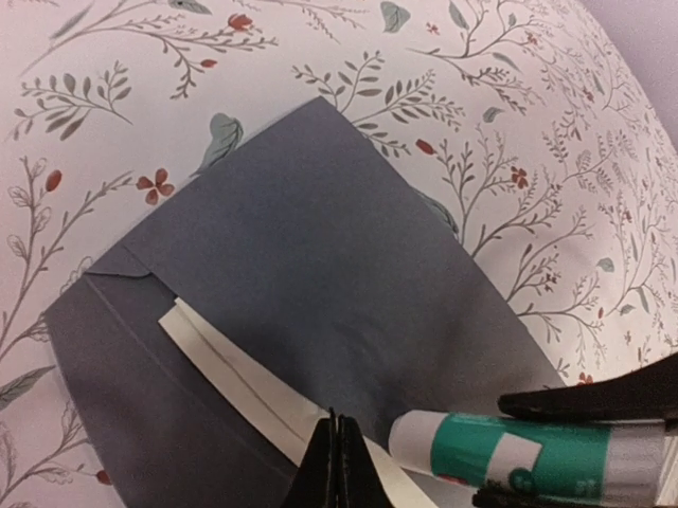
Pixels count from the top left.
Q: Work out which of point (301, 95) and point (167, 228) is closer to the camera. Return JSON.
A: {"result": "point (167, 228)"}
Q: I'm trying to tell which is farther from the camera, point (48, 69) or point (581, 186). Return JSON.
A: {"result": "point (581, 186)"}
Q: What is the direct line distance between point (301, 95) and point (332, 477)? [cm] Return JSON.
A: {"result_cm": 13}
Q: I need to know if point (200, 392) is closer than 7 cm to the camera. Return JSON.
A: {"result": false}
